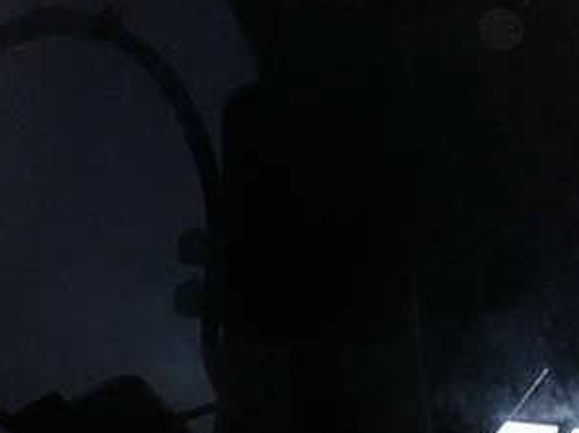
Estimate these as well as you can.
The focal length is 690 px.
The spot at pixel (260, 82) — depth? Measure in cm. A rough figure will do. 6
At what distance from the camera does the spot at pixel (49, 215) appear? Measure in cm. A rough figure will do. 6
distance from camera to the spot at pixel (151, 34)? Measure in cm. A rough figure will do. 6
Estimate the real-world distance between the spot at pixel (49, 215) and the spot at pixel (205, 355). Measure in cm. A rough figure will do. 2
